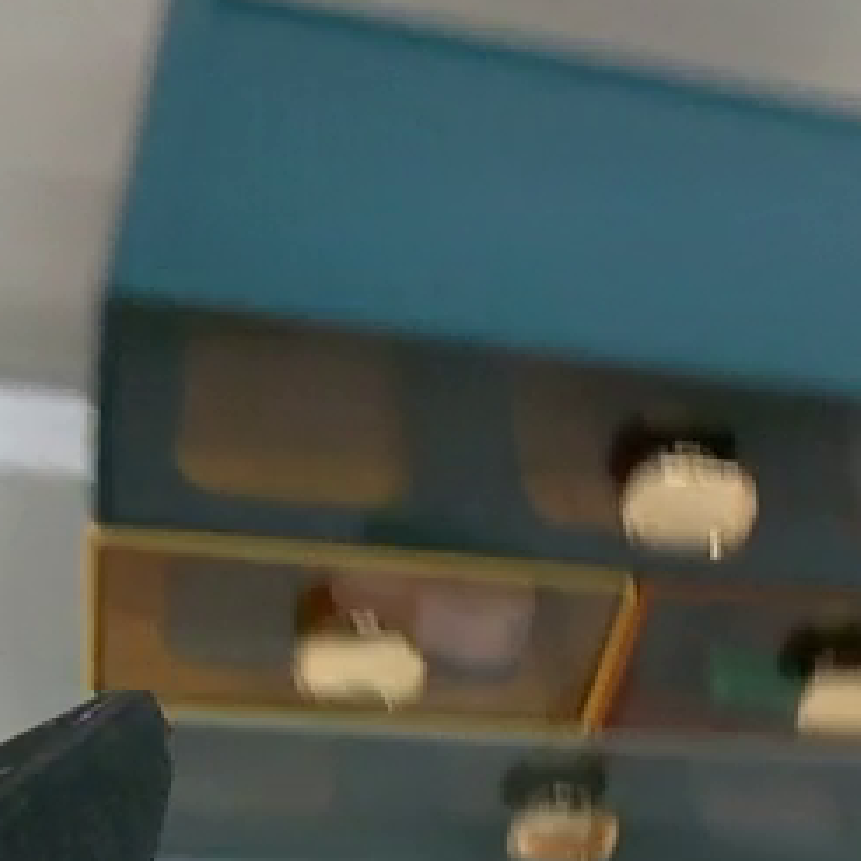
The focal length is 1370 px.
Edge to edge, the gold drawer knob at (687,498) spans 40mm.
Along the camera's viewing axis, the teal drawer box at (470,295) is 379mm out.
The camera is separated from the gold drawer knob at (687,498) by 394mm.
